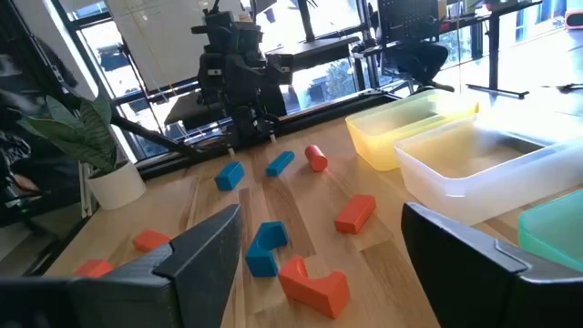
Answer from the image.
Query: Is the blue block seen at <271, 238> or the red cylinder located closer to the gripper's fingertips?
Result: The blue block
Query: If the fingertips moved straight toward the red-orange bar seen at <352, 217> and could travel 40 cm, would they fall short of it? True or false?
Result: False
